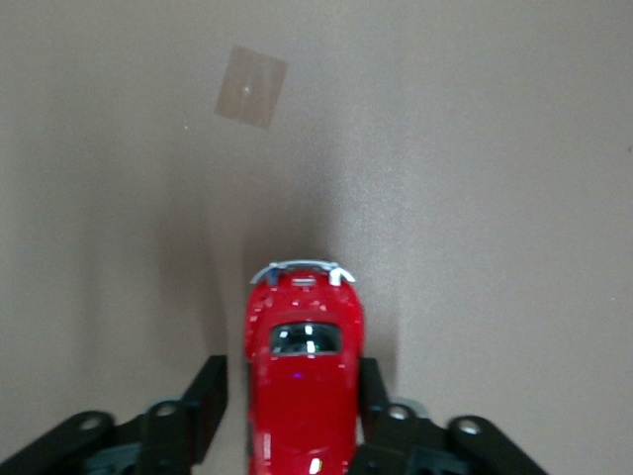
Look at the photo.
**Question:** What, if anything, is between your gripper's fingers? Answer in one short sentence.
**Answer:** A red toy car is between my gripper's fingers.

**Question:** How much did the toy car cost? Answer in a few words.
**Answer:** Can't tell from the photo.

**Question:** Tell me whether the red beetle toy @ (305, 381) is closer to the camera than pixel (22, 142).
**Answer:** yes

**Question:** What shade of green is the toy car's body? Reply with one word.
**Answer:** Red

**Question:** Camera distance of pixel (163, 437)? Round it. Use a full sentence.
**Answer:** From where the picture was taken, pixel (163, 437) is about 10 cm away.

